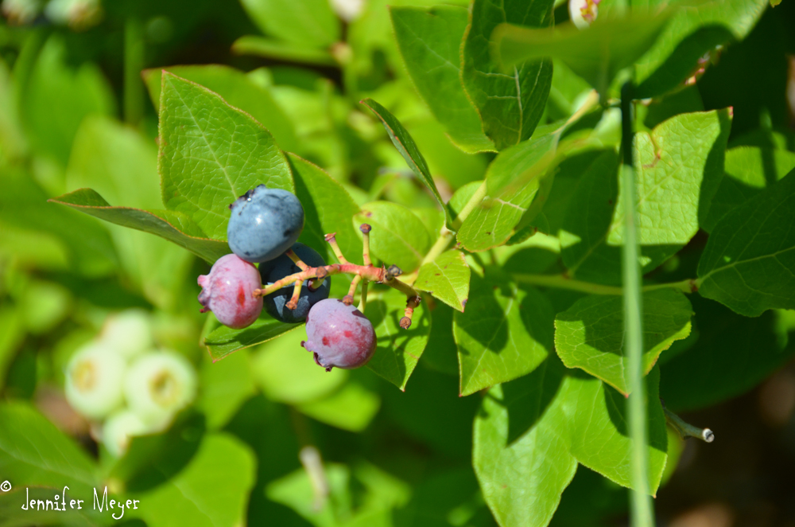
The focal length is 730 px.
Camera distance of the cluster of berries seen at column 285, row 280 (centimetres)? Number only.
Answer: 10.9
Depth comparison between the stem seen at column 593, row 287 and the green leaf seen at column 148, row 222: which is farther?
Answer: stem
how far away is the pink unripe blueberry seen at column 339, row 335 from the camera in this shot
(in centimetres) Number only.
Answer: 10.8
